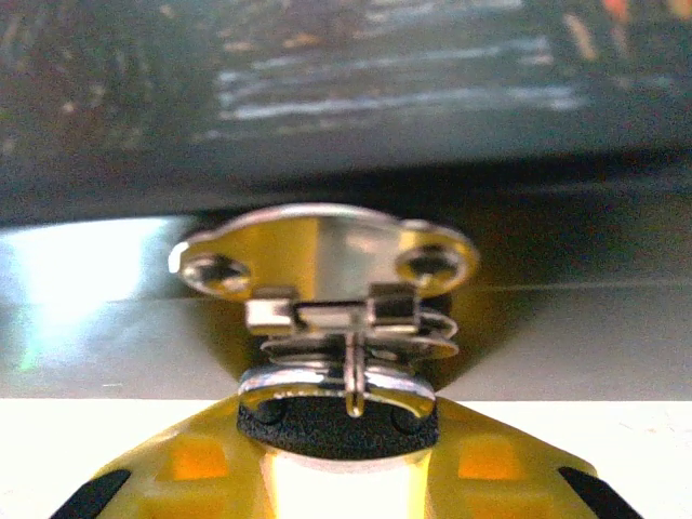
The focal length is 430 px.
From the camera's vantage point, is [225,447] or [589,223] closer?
[589,223]

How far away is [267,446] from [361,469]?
16 mm

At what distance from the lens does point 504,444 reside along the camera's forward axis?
66 millimetres

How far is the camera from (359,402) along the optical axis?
0.200 feet

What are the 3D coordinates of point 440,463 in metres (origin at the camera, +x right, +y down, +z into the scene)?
(0.015, 0.030, 0.063)

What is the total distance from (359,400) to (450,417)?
0.02 meters

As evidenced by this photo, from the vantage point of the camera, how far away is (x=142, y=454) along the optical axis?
6.6 cm

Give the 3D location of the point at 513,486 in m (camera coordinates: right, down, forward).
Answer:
(0.024, 0.031, 0.057)

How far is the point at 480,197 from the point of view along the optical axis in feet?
0.13

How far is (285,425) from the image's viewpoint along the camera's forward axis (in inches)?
2.73

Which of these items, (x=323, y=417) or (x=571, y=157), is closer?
(x=571, y=157)

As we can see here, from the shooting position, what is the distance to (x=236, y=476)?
62 mm

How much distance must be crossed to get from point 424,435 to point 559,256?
3.7 cm

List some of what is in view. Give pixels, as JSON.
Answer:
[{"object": "brassy latch plate", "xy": [324, 254]}, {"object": "box", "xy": [324, 87]}]

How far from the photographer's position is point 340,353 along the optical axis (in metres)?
0.06

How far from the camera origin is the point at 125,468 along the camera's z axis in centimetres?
6.3
